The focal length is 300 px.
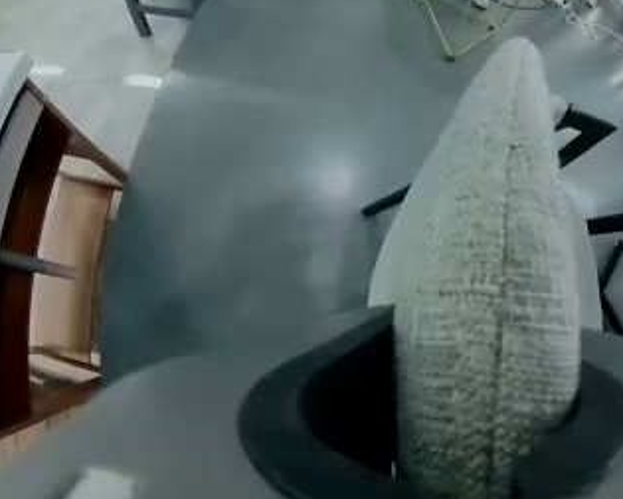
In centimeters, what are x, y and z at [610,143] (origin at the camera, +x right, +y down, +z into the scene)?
(149.5, -46.2, 94.3)

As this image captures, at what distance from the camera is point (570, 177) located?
0.906 m

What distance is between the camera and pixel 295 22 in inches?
36.22

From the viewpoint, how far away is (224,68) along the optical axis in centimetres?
88.8

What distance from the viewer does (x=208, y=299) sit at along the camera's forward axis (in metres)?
0.813

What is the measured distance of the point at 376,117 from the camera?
889 millimetres

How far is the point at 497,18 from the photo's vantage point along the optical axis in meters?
0.987

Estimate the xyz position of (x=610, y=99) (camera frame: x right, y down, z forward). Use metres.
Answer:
(1.677, -0.786, 0.978)

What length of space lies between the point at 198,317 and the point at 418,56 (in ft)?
3.672

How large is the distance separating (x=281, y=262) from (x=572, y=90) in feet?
5.220

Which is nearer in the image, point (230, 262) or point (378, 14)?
point (230, 262)

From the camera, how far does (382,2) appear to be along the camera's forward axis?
95.4 cm

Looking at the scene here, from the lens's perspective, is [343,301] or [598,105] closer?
[343,301]

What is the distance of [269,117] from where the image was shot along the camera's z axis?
87.3 centimetres

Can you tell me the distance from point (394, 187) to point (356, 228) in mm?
173

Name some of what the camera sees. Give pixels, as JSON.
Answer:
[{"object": "woven backrest", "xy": [487, 236]}]

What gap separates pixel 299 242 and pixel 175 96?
1.925ft

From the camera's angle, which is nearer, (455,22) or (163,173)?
(163,173)
